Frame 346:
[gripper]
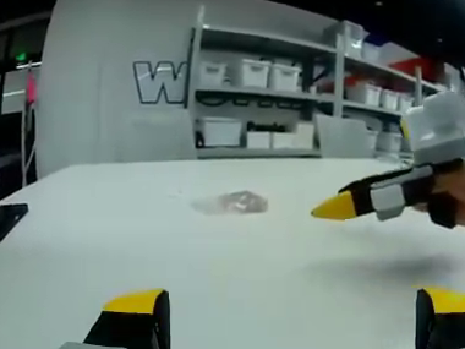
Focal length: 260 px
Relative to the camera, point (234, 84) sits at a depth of 2.46 meters.
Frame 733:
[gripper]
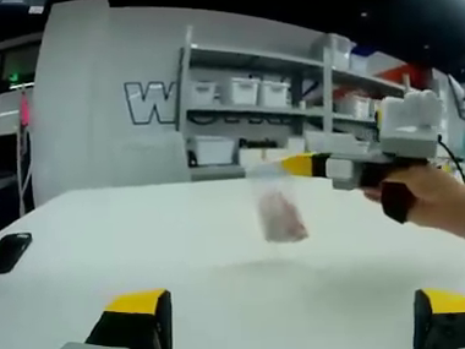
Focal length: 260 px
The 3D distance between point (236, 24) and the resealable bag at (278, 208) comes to 3.31 meters.
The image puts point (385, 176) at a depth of 0.23 meters.
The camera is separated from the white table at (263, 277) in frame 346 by 0.24 meters.
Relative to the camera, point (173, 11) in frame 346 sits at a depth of 2.60 meters.
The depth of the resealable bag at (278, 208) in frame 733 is 0.32 meters.
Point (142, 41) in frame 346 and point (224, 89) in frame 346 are 1.25 meters apart.
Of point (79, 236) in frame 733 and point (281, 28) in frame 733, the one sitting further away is point (281, 28) in frame 733.
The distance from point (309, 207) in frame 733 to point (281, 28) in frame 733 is 3.29 meters.
